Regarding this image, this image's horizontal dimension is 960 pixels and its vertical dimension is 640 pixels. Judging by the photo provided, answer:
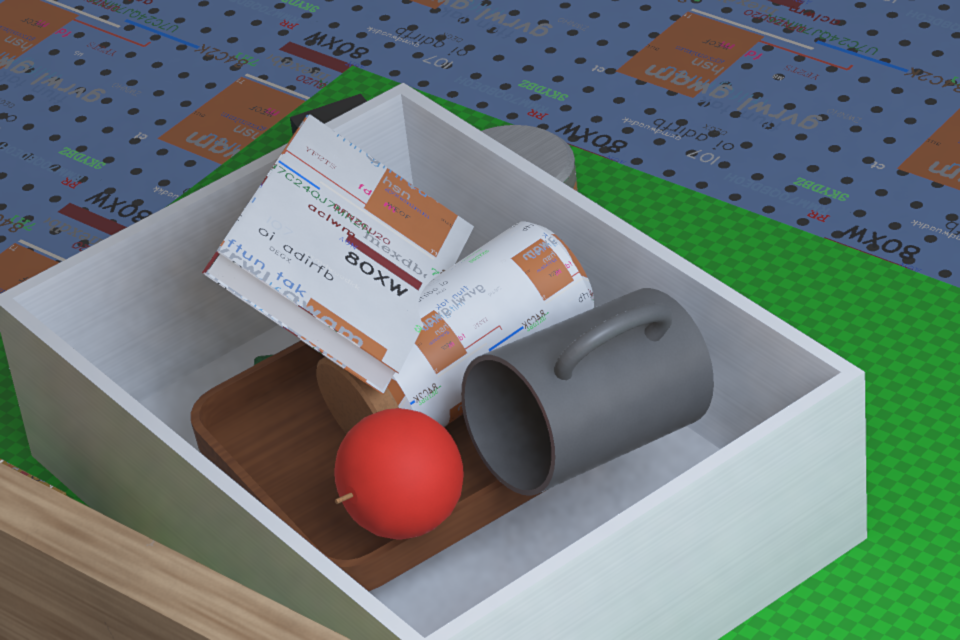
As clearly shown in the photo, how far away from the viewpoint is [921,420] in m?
1.66

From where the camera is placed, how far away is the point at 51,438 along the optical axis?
5.483 feet

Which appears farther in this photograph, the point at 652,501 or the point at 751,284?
the point at 751,284

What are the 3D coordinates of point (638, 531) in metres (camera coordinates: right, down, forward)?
(0.080, 0.107, 1.451)

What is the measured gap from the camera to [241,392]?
1.67 meters

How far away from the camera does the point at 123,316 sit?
1700 millimetres

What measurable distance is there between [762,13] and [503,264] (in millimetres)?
1859

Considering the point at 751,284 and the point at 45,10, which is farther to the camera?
the point at 45,10

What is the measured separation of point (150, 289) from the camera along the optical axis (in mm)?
1704

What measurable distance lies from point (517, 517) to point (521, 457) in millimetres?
81

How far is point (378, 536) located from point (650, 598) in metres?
0.17

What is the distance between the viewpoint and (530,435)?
1566 millimetres

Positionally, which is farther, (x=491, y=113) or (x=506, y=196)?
(x=491, y=113)

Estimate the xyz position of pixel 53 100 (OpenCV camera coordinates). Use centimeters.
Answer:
(-50.8, -26.1, 341.0)

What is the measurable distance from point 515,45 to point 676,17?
19.6cm

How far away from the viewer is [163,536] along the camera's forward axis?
1.60m

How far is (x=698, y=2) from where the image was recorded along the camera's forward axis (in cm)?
344.6
